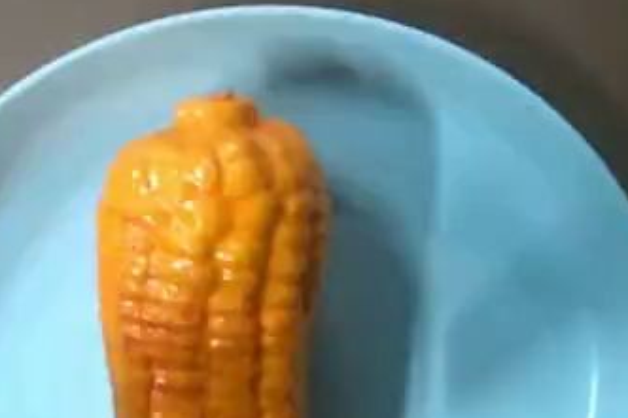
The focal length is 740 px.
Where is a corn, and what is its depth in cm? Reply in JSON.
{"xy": [212, 210], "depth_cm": 12.7}
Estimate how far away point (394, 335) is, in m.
0.177
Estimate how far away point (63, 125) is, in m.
0.159
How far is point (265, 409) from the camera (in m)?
0.137
